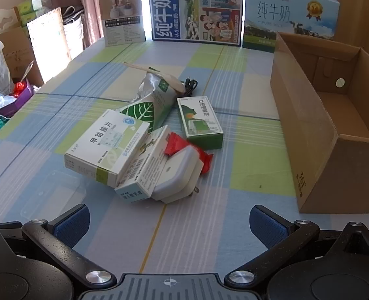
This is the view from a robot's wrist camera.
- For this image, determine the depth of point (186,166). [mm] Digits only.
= 279
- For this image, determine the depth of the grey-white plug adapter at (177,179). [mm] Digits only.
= 267
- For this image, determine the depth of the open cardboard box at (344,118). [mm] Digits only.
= 434
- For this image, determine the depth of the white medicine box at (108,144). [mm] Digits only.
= 301
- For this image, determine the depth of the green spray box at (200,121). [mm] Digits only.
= 384
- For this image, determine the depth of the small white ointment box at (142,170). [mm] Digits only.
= 283
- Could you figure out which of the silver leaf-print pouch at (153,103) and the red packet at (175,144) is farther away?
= silver leaf-print pouch
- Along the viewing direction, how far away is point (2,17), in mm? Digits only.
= 1073
